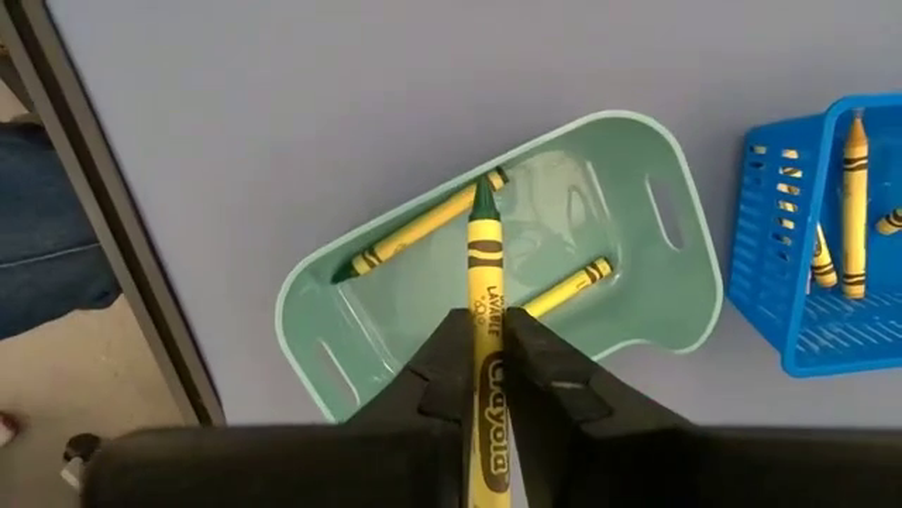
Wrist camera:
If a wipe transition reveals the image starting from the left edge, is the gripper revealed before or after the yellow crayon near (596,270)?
Before.
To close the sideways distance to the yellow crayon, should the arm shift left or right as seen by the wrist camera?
Right.
